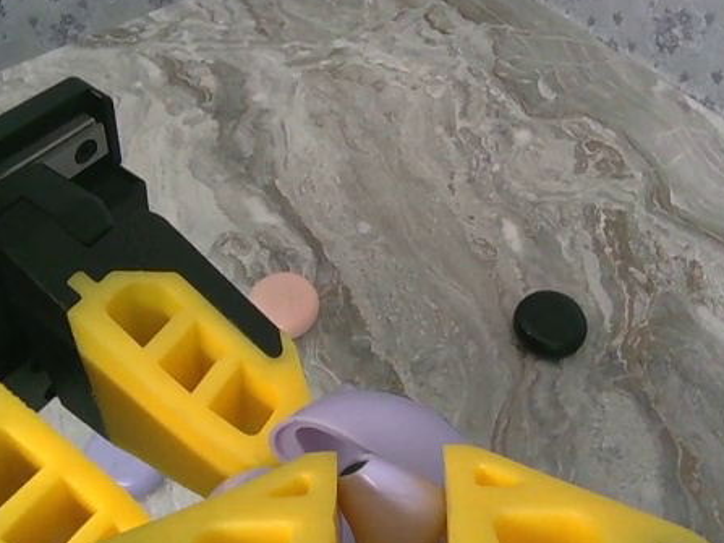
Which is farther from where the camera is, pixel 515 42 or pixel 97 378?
pixel 515 42

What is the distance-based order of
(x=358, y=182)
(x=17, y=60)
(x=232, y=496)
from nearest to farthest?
1. (x=232, y=496)
2. (x=358, y=182)
3. (x=17, y=60)

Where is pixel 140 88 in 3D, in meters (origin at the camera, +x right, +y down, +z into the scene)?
(-0.204, -0.168, 0.580)

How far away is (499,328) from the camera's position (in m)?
0.439

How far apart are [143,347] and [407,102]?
1.616 ft

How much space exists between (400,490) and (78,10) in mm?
726

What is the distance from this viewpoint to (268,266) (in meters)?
0.469

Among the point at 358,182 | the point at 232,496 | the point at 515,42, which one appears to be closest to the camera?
the point at 232,496

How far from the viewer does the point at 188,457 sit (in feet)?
0.393

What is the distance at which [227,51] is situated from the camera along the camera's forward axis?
612 millimetres

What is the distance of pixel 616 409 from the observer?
405 millimetres

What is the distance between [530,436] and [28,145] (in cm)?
34.4

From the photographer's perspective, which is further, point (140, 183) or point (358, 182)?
point (358, 182)

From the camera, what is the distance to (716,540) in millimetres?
361

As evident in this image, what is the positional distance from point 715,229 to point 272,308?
0.349m

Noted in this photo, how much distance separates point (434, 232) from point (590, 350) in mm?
143

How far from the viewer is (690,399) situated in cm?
40.9

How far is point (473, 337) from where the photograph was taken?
0.435 meters

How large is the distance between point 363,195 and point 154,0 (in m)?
0.403

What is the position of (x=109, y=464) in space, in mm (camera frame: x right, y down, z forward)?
(-148, 113, 379)

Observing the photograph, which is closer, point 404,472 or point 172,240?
point 404,472

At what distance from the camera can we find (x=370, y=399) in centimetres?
10.7

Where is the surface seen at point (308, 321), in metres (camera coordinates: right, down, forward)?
(-0.035, 0.033, 0.427)
